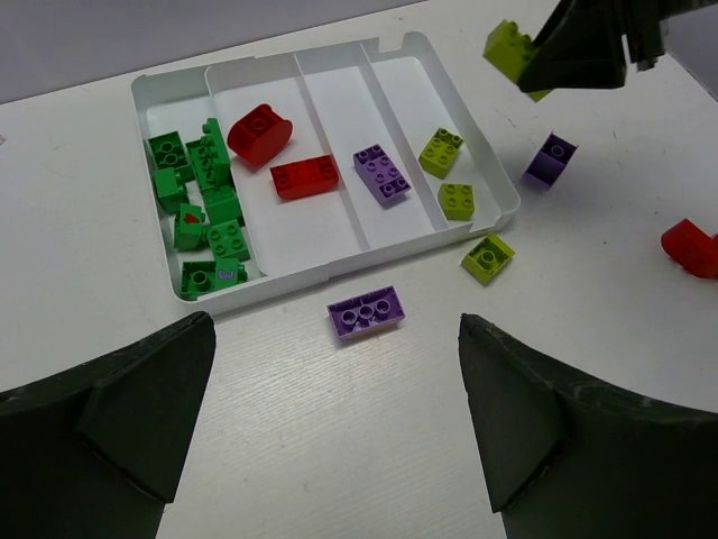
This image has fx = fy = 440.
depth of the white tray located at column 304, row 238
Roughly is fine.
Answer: around 44cm
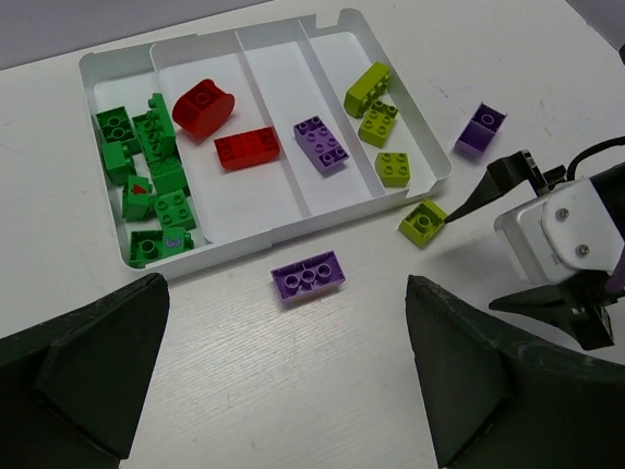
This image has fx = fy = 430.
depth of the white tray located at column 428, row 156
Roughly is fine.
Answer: around 48cm
